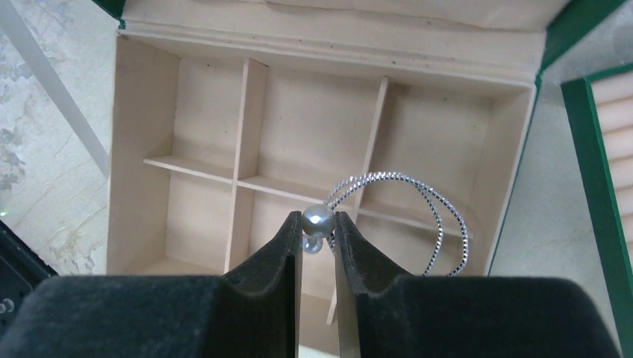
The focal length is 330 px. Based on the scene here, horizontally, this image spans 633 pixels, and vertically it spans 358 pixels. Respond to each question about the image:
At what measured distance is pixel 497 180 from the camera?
0.168 m

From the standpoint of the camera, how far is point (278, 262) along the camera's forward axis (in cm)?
8.6

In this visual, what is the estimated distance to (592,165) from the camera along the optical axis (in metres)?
0.187

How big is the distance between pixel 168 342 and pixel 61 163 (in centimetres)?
33.0

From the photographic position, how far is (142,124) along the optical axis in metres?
0.212

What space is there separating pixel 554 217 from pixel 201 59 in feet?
0.865

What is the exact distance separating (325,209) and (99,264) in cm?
25.8

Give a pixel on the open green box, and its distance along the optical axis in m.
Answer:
[515, 149], 0.152 m

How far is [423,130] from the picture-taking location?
211 mm

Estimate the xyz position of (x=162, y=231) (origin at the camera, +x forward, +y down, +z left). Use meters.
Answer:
(0.256, 0.037, 0.127)

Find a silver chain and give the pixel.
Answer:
(463, 230)

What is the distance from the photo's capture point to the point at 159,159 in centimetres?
22.7

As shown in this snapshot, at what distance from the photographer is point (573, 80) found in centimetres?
18.2

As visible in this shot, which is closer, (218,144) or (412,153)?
(412,153)

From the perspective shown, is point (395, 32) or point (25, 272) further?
point (25, 272)

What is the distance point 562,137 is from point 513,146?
75 millimetres

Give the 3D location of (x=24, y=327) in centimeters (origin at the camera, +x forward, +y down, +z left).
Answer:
(3.1, 1.4, 2.9)

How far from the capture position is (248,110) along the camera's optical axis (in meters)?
0.208
